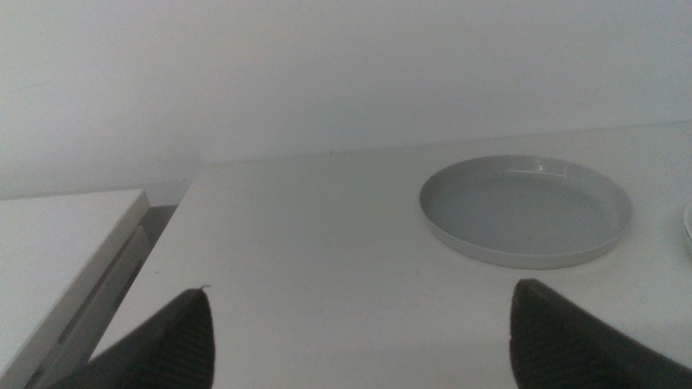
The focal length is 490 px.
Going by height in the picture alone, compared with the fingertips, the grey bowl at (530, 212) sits higher.
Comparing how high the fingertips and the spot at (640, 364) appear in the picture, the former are higher.
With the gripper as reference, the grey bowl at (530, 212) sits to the right.
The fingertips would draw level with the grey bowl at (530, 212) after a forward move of 0.344 m.
